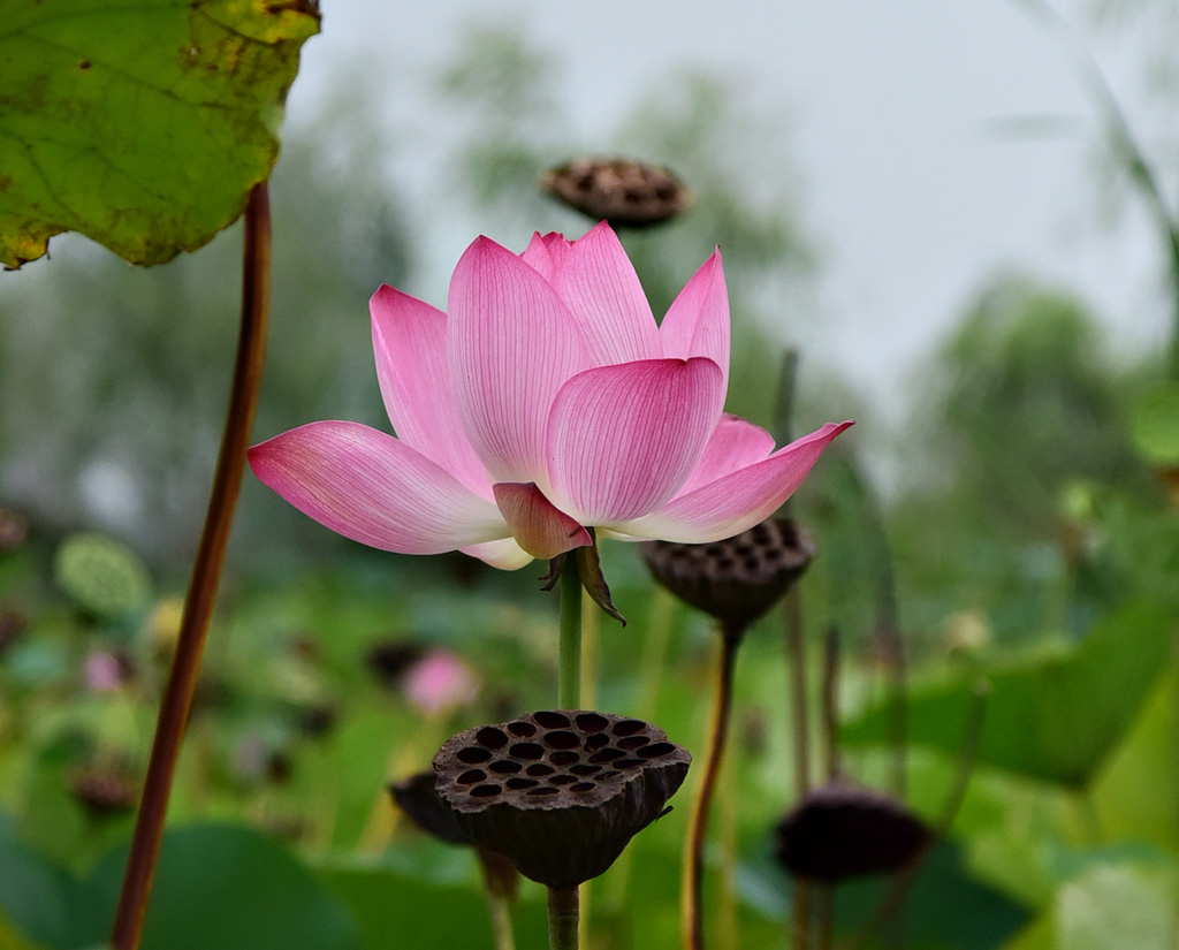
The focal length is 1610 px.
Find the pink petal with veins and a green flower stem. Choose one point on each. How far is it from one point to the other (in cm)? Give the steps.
Pink petal with veins: pixel (375, 488), depth ≈ 59.0 cm
Green flower stem: pixel (570, 639), depth ≈ 58.6 cm
Gap across the image ≈ 9.0 cm
Depth gap = 59.0 - 58.6 = 0.4 cm
Straight-line distance = sqrt(gap across the image^2 + depth gap^2) = sqrt(9.0^2 + 0.4^2) = 9.0 cm
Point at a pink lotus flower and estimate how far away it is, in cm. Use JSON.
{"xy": [542, 417], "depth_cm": 60.8}
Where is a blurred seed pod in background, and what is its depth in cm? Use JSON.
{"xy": [733, 569], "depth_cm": 73.2}
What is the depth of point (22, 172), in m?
0.677
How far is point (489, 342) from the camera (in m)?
0.598
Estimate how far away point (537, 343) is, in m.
0.600
